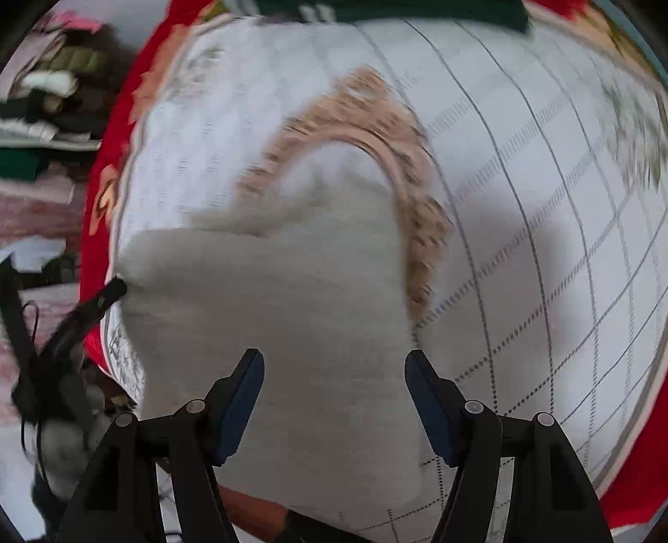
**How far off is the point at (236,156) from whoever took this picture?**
Somewhere near 29.4 centimeters.

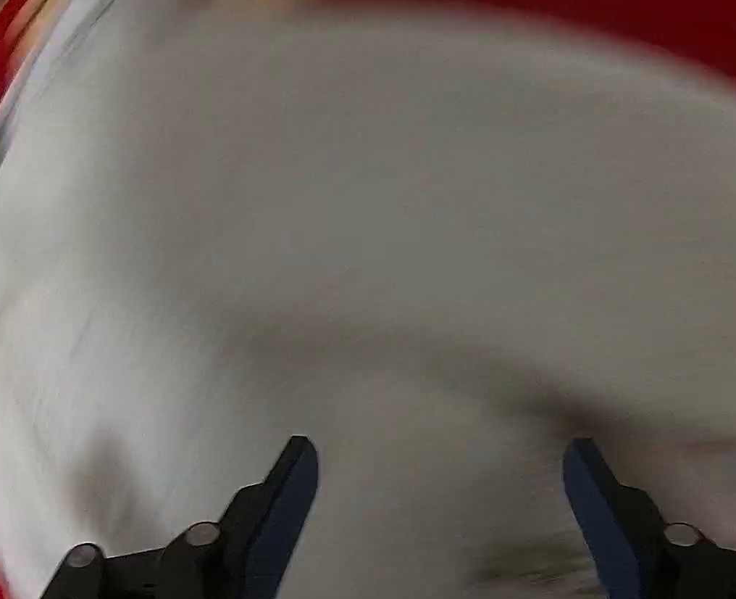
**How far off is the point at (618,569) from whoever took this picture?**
Somewhere near 6.9 centimeters.

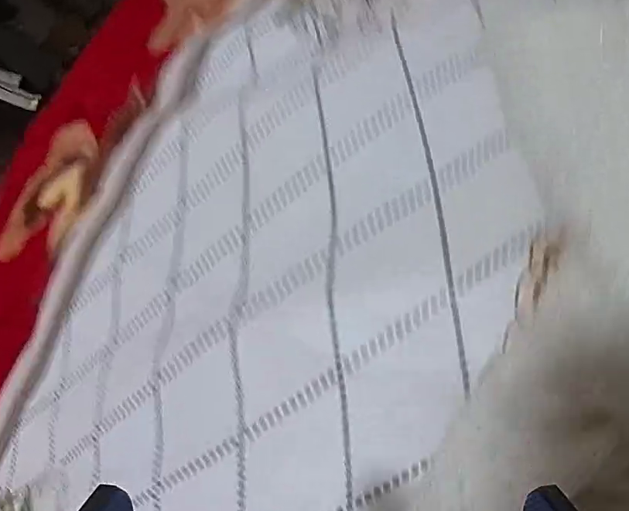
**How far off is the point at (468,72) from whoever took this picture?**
Somewhere near 21.0 centimeters.

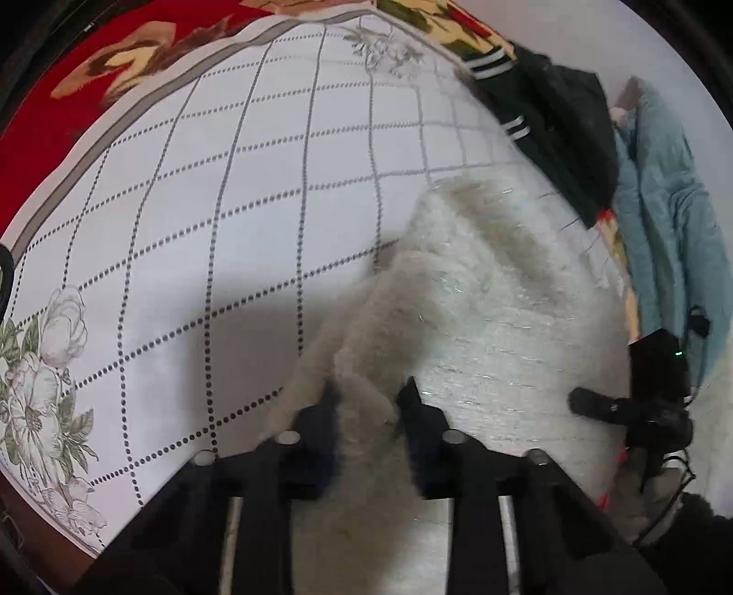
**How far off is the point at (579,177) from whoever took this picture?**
Somewhere near 32.6 centimeters.

